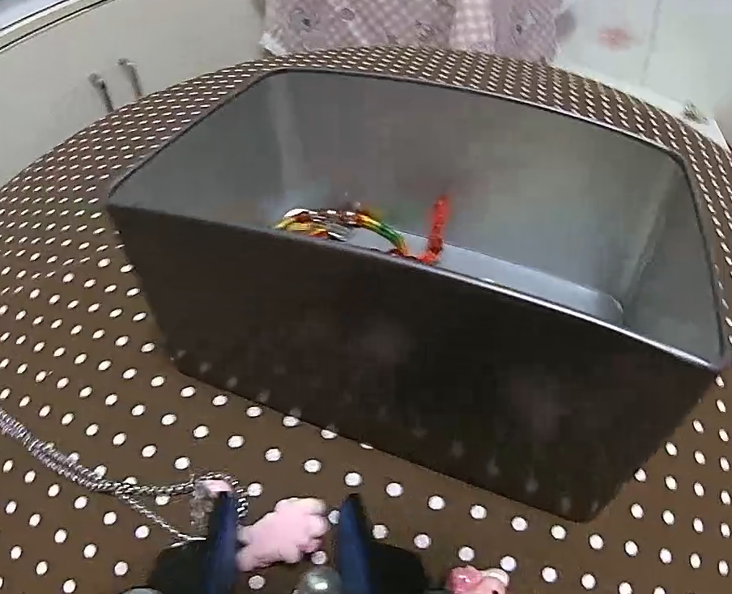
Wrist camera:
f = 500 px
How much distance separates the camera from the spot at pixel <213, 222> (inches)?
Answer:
Somewhere near 3.9 in.
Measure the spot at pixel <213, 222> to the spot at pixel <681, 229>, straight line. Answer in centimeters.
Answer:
It's about 12.0 cm.
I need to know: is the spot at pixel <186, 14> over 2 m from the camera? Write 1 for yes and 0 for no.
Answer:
0
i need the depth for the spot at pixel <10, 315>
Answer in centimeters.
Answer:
That's 17.4 cm.
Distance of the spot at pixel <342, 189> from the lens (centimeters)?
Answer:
Maybe 19.9 cm.
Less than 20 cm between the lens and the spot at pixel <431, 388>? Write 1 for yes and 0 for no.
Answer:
1
